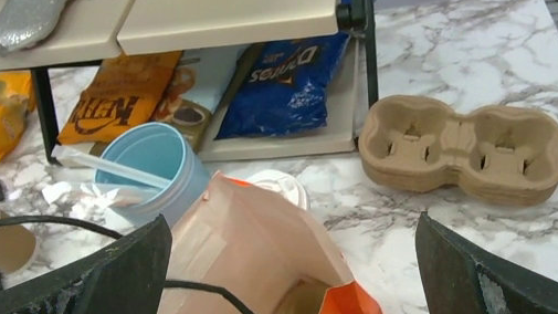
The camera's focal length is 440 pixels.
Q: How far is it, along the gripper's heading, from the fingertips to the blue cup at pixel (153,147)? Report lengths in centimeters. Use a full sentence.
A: In the gripper's forward direction, the gap from the tips to the blue cup at pixel (153,147) measures 27 centimeters.
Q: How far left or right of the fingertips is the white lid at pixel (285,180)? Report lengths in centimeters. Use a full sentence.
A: The horizontal offset in the image from the tool tip to the white lid at pixel (285,180) is 2 centimeters to the left.
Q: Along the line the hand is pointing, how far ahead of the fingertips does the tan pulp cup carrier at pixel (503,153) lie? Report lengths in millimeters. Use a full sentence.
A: Along the tool axis, the tan pulp cup carrier at pixel (503,153) sits beyond the tool tip by 262 millimeters.
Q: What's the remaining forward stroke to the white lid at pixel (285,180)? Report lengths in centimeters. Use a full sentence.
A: The along-axis distance from the fingertips to the white lid at pixel (285,180) works out to 22 centimeters.
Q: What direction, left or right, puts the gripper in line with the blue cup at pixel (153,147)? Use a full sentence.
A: To center on the blue cup at pixel (153,147), the arm must translate left.
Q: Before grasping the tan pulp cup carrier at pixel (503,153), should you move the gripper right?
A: Yep
